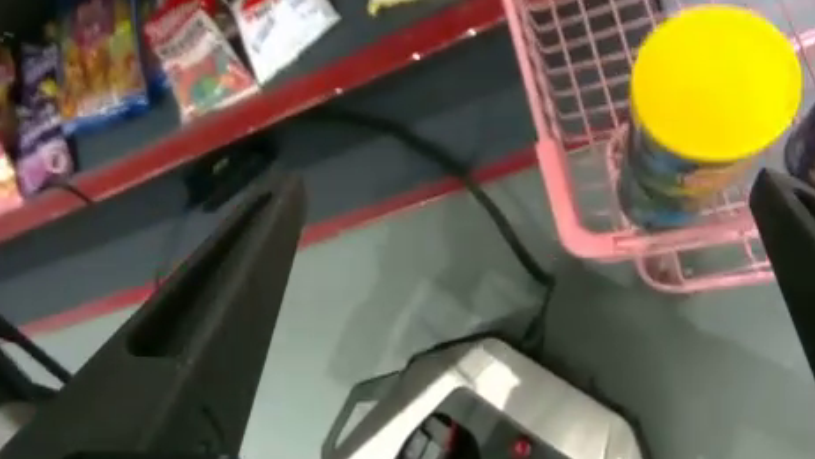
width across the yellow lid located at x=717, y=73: 6.7 centimeters.
